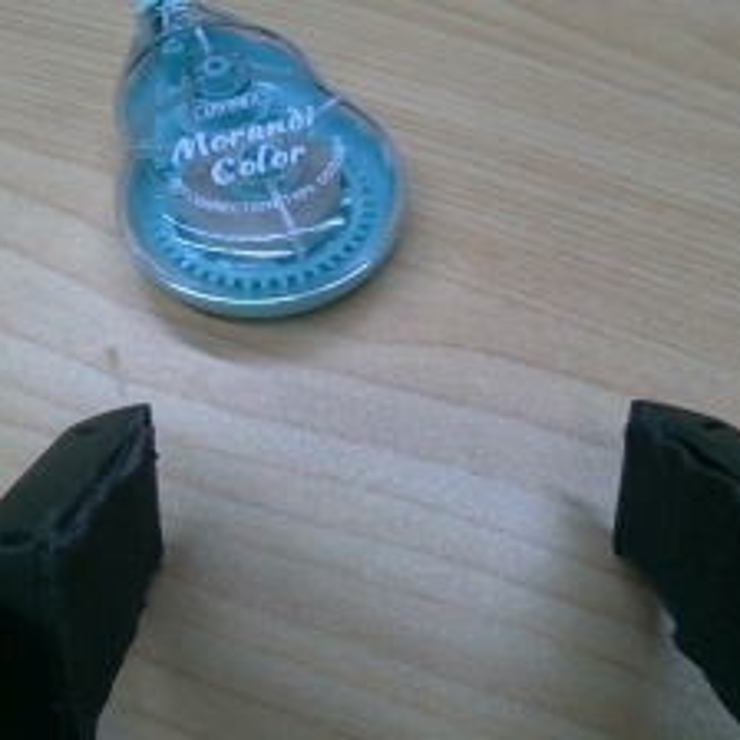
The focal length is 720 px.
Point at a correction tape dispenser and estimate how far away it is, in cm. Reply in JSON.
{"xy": [262, 183], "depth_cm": 12.3}
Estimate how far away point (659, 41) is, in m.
0.17
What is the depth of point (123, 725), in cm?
9.4
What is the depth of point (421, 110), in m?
0.16
